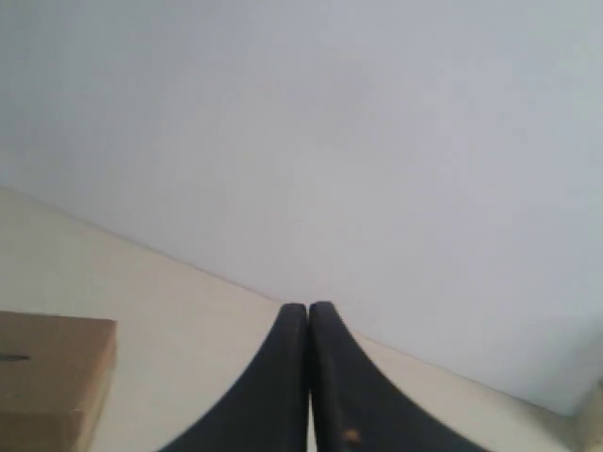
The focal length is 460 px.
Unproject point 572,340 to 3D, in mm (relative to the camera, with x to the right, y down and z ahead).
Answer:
(378, 184, 651)

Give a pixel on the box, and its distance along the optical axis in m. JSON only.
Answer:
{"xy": [52, 378], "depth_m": 0.460}

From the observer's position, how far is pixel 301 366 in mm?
88

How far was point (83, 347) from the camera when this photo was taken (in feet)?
1.65

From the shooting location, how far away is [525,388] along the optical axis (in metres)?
0.71

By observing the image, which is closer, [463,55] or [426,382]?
[463,55]

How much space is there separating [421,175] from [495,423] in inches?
14.59

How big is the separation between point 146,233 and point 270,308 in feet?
0.89

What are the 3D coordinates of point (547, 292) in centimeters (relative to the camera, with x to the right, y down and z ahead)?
(33.6, 11.5, 63.6)

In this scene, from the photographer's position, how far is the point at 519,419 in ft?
2.24

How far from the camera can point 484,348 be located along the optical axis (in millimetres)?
701

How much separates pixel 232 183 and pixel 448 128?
0.34 meters

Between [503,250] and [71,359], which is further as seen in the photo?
[503,250]

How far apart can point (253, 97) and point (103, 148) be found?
31.1 cm

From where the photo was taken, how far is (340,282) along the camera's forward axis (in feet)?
2.44

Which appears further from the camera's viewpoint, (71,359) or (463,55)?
(463,55)

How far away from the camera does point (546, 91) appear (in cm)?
54.3

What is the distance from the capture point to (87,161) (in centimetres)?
83.7
